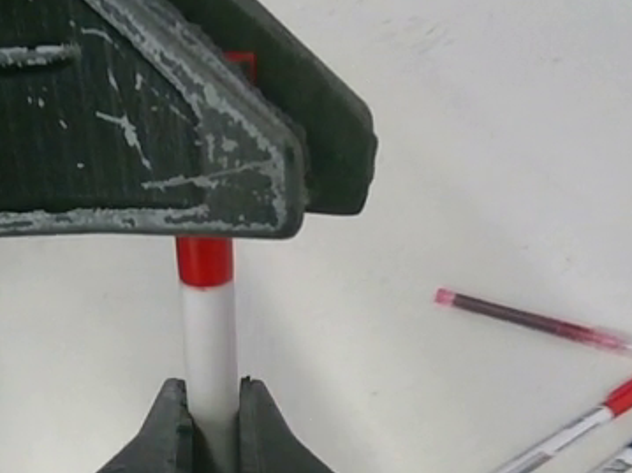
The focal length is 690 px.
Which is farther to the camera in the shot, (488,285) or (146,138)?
(488,285)

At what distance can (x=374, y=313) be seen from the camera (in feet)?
1.532

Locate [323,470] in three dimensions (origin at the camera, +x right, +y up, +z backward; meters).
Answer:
(0.001, -0.032, -0.091)

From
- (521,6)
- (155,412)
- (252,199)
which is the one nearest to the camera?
(252,199)

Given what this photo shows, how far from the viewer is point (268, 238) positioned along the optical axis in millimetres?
87

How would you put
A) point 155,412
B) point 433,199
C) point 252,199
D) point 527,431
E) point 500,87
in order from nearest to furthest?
point 252,199
point 155,412
point 527,431
point 433,199
point 500,87

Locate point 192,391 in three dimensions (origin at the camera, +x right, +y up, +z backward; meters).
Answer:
(-0.021, -0.027, -0.116)

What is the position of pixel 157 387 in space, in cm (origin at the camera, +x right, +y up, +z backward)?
(-10.8, -10.3, -45.1)

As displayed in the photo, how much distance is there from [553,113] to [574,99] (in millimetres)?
20

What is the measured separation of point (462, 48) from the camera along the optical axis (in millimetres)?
582

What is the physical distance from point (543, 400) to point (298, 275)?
0.581ft

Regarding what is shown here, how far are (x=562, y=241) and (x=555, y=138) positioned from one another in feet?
0.286

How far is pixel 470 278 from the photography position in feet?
1.557

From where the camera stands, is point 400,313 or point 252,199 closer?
point 252,199

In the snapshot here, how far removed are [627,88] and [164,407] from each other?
516 mm

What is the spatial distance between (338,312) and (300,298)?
1.14 inches

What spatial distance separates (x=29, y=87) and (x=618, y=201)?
472 mm

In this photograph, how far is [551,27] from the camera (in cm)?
58.5

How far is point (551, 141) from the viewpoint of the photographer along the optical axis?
52.7 centimetres

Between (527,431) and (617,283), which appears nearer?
(527,431)

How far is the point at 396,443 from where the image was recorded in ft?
1.379

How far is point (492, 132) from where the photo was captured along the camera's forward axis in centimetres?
53.6

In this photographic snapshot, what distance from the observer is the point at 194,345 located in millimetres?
112
